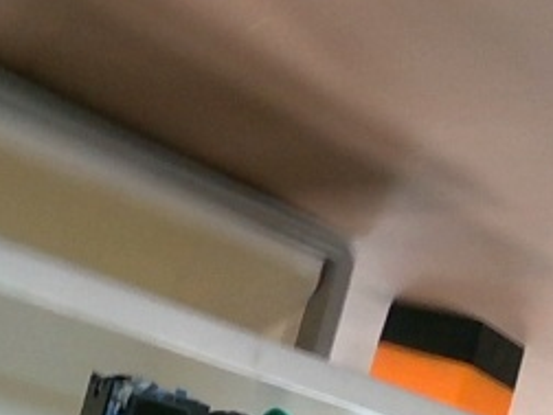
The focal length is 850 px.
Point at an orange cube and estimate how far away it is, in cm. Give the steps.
Location: (448, 359)
Opposite edges: (379, 332), (515, 382)
Apparent size = √((515 - 379)² + (382 - 332)²) = 145 px
Real size ≈ 9.8 cm
Distance from the camera = focal length × real size / apparent size = 850 × 9.8 / 145 = 57.4 cm
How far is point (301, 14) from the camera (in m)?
0.233
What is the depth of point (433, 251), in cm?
43.4
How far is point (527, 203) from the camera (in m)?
0.314
